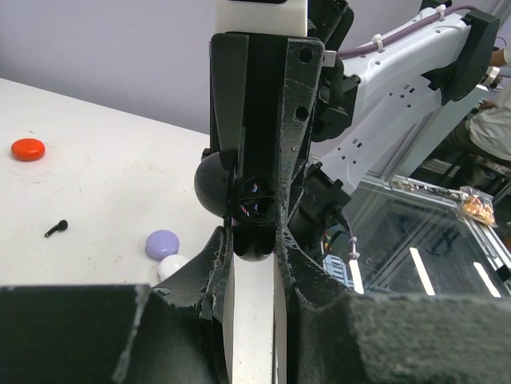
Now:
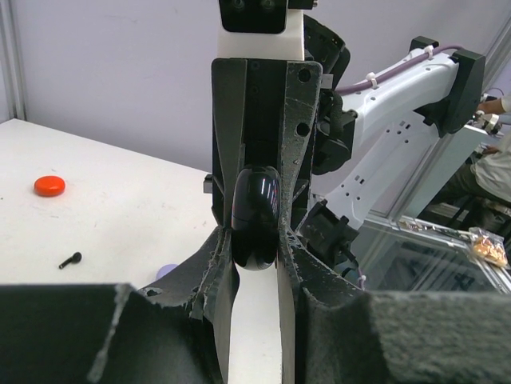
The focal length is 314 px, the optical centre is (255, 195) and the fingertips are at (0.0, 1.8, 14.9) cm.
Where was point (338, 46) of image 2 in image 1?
[340, 7]
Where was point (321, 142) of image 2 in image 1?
[320, 110]
